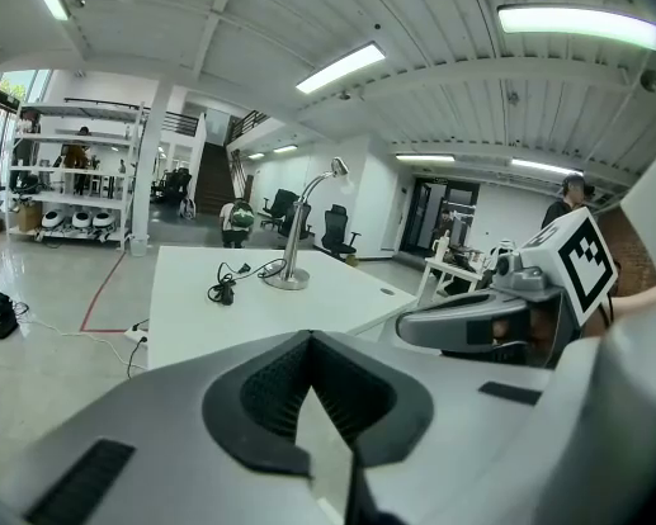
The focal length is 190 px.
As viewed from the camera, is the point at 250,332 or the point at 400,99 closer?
the point at 250,332

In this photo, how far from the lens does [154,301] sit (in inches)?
11.89

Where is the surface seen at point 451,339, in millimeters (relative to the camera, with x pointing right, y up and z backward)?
(96, -61, -134)

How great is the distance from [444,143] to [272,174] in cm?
459.4

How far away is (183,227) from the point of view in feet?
8.816

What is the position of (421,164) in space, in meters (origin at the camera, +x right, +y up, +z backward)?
(2.444, 2.436, -4.281)

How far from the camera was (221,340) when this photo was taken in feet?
0.951

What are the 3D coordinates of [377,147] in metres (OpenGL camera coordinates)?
(1.115, 2.441, -3.649)

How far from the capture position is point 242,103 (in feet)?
7.777

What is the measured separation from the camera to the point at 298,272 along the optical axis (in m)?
0.622

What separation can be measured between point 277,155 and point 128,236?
465.0 cm

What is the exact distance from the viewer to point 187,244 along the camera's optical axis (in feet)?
9.147

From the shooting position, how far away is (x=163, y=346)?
8.83 inches

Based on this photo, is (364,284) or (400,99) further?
(400,99)

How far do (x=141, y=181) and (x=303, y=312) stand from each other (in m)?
3.205

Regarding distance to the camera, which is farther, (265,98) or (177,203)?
(177,203)

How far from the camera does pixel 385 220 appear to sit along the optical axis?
4.641m

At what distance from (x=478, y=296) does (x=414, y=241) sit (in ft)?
19.660

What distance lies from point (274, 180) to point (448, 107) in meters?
4.637

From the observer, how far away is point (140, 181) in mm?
1834

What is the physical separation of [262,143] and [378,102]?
3.671 metres

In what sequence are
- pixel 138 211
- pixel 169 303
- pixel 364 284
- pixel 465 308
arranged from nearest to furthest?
1. pixel 465 308
2. pixel 169 303
3. pixel 364 284
4. pixel 138 211

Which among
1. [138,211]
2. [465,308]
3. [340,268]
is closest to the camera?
[465,308]
